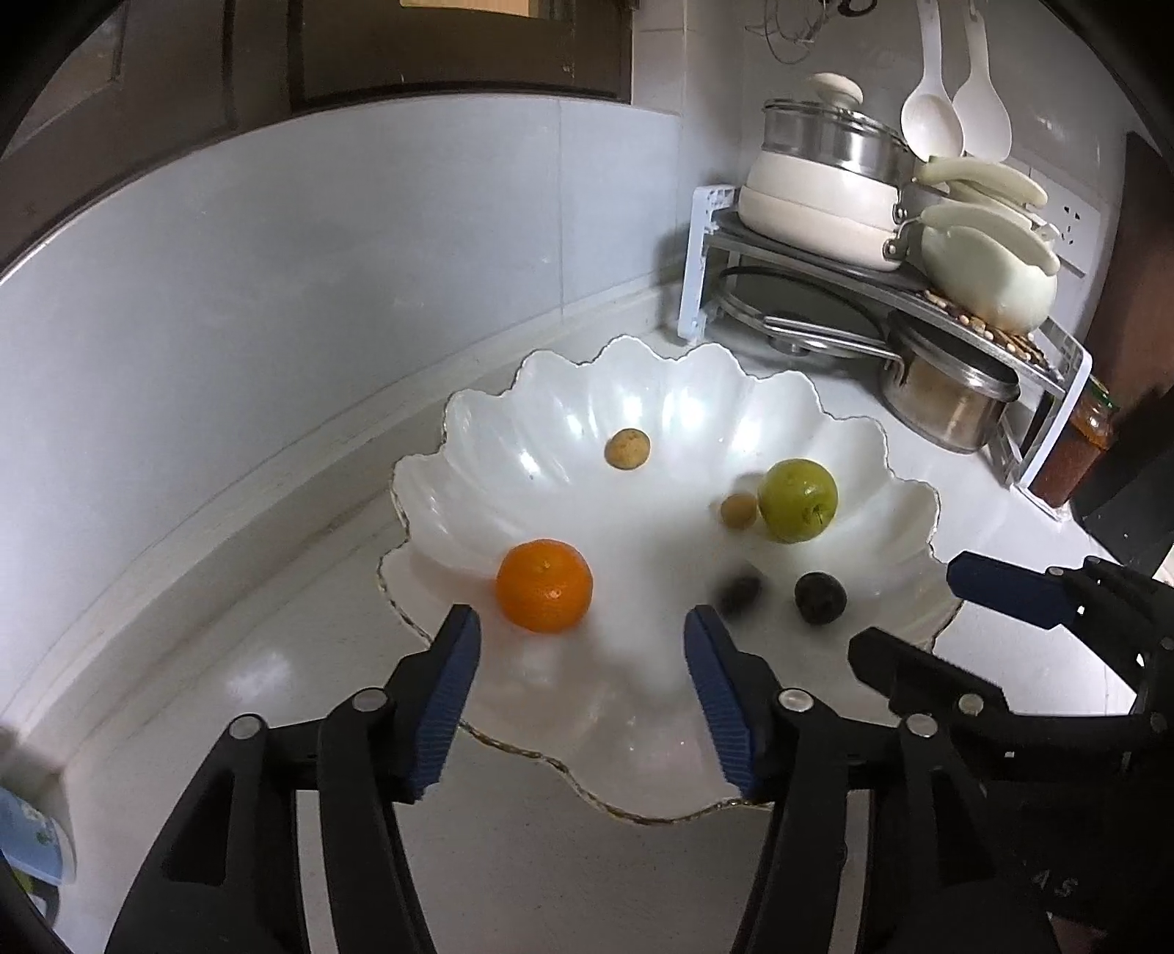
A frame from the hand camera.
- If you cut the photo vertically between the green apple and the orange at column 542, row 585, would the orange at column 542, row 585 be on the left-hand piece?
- Yes.
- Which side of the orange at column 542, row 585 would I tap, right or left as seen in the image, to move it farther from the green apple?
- Right.
